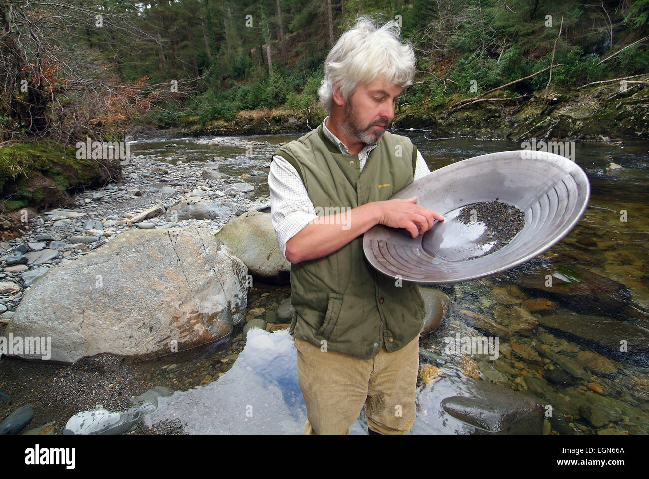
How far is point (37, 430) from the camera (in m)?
2.510
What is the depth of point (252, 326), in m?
3.801
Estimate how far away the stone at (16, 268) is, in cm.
436.3
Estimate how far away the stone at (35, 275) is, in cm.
423.8
